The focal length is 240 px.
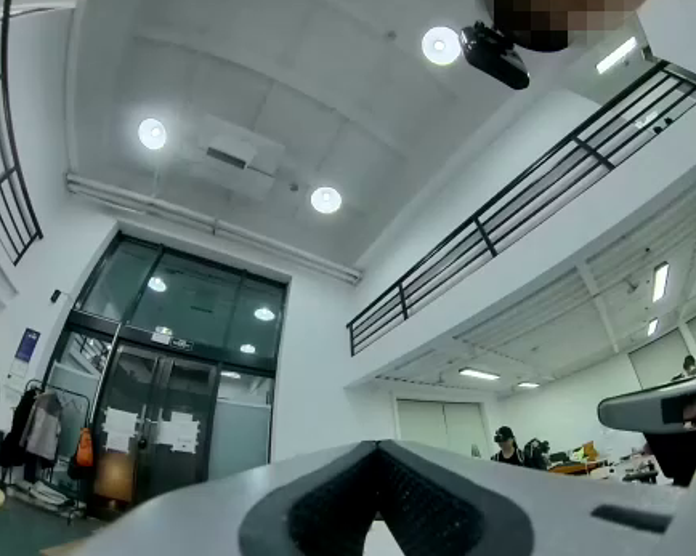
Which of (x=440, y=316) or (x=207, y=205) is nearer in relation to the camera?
(x=440, y=316)

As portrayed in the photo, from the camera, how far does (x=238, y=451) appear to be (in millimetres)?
2934

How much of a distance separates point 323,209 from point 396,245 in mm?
1584

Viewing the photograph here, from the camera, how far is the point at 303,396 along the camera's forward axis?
3735 mm

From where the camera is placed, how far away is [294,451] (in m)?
3.09

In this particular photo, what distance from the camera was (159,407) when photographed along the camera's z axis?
277.5 centimetres

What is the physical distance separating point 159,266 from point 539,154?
646.8cm

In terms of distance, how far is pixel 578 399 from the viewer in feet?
13.30

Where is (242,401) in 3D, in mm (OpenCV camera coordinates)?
(-1753, 1940, 3470)

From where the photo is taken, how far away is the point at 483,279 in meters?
2.47

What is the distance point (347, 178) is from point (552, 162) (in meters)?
3.74

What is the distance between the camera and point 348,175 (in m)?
5.04

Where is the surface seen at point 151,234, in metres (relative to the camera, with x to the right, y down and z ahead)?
(-3.782, -0.959, 4.115)

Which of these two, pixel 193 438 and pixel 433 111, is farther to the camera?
pixel 433 111

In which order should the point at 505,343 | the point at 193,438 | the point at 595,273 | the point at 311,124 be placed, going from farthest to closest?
the point at 311,124 → the point at 505,343 → the point at 193,438 → the point at 595,273

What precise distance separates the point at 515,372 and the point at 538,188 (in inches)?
162.27

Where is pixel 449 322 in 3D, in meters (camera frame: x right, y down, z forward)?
(1.200, 0.509, 2.662)

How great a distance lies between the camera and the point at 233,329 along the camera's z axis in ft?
13.68

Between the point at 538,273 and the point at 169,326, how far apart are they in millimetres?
5200

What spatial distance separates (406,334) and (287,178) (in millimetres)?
3923

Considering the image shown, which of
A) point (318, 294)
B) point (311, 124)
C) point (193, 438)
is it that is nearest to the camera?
point (193, 438)

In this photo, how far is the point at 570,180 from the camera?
2.14 m
